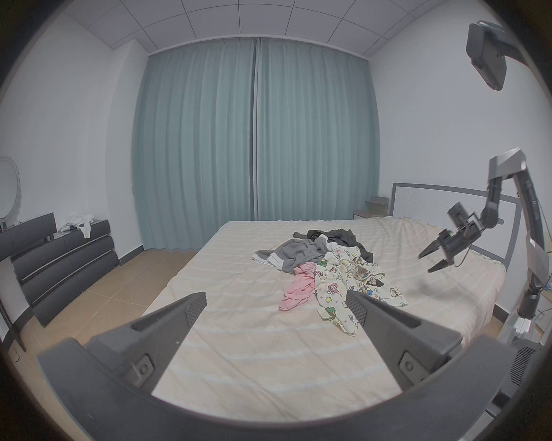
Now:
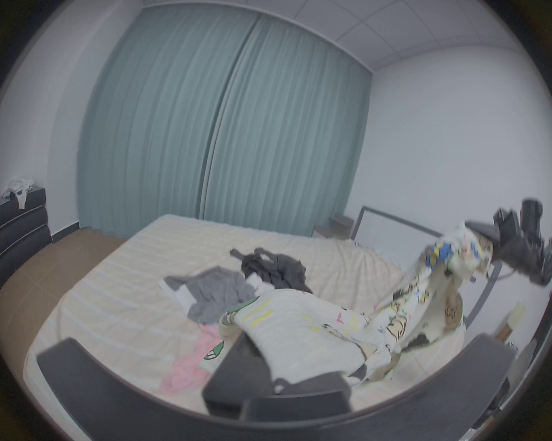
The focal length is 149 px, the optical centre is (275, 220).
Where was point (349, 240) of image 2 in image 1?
[388, 216]
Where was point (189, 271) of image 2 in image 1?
[269, 248]
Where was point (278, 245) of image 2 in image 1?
[327, 227]
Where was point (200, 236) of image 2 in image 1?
[264, 230]
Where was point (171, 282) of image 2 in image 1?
[260, 255]
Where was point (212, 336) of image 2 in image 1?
[305, 273]
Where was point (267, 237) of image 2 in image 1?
[317, 223]
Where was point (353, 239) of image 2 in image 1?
[391, 215]
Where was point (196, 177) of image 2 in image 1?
[246, 188]
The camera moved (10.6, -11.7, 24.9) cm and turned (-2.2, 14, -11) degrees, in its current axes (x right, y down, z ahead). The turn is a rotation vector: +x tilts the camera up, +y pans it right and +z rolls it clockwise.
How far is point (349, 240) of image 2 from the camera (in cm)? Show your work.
In image 1: (388, 216)
Lens distortion: too large to triangulate
Estimated depth ≈ 164.4 cm
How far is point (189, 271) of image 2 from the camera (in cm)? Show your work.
In image 1: (269, 248)
Lens distortion: too large to triangulate
Estimated depth ≈ 57.0 cm
